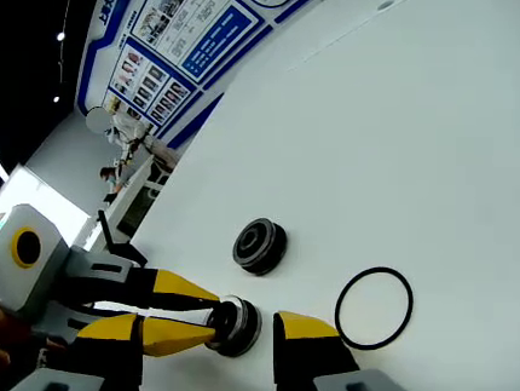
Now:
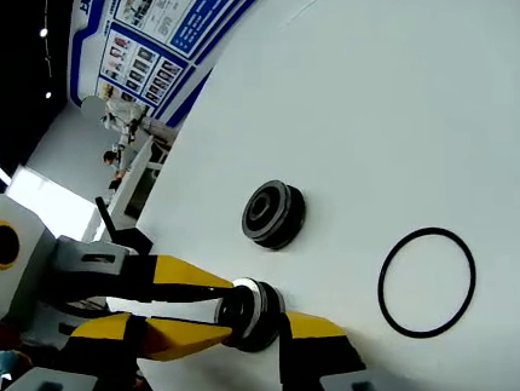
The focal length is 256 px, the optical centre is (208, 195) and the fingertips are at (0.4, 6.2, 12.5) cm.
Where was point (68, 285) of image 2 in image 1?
[78, 288]
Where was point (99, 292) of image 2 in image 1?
[105, 297]
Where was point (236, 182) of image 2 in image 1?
[227, 213]
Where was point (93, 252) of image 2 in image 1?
[102, 262]
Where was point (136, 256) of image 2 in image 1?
[139, 268]
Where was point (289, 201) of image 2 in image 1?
[273, 237]
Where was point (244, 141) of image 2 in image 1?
[242, 178]
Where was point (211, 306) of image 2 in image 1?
[200, 315]
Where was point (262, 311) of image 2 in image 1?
[243, 322]
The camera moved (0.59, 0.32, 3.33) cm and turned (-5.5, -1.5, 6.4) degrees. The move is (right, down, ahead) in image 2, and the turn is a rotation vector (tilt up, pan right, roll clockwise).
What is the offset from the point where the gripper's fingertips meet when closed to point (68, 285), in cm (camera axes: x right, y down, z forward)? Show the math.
Same point in image 1: (78, 288)
Lens distortion: too large to triangulate
Estimated depth: about 14.5 cm
Right of the camera: about -9.3 cm
Down from the camera: about 6.0 cm
From the fingertips = (right, down, depth) - fingertips = (-9.3, 6.0, 14.5) - (0.4, 6.2, 12.5) = (-9.7, -0.2, 2.0) cm
Would the fingertips close on that exact spot? no
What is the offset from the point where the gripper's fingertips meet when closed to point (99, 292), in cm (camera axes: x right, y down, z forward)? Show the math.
Same point in image 1: (105, 297)
Lens distortion: significant, but it mostly cancels in the depth
Corrected for the turn = (105, 297) rotated by (5.5, 1.5, -6.4) degrees = (126, 279)
Parallax in x = 126 - 99 = 27 px
Pixels from centre = 126 - 208 = -82 px
Depth = (focal length * move right - pixels from centre * move ahead) / parallax = (256 * 0.59 - (-82) * 3.33) / 27 = (151.04 - (-273.06)) / 27 = 424.1 / 27 = 15.7 cm
Right of the camera: about -7.5 cm
Down from the camera: about 6.7 cm
From the fingertips = (right, down, depth) - fingertips = (-7.5, 6.7, 15.7) - (0.4, 6.2, 12.5) = (-7.9, 0.5, 3.2) cm
Would the fingertips close on that exact spot? no
